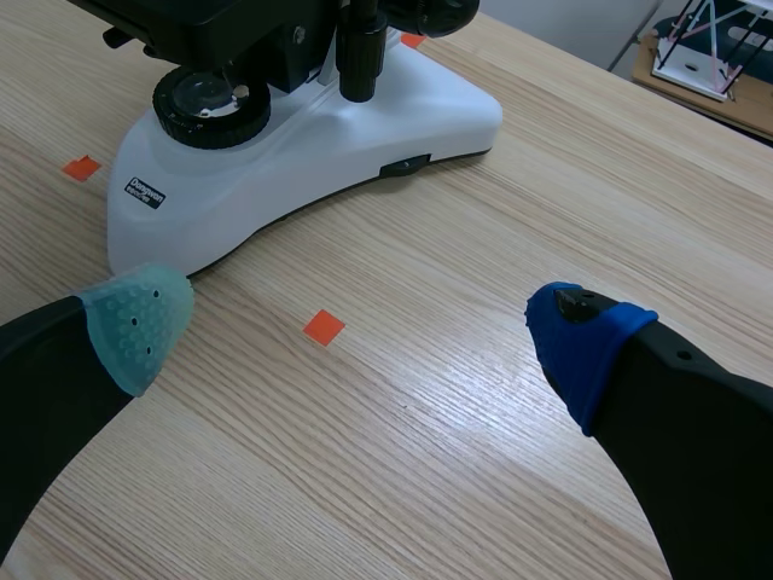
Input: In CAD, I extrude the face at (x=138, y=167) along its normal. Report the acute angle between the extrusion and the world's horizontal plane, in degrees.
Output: Approximately 72 deg.
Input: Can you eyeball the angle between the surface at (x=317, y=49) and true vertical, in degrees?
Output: Approximately 12 deg.
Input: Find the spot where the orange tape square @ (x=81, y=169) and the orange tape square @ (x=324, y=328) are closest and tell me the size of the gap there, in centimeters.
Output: Approximately 19.7 centimeters.
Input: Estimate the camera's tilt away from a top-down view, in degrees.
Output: Approximately 29 deg.
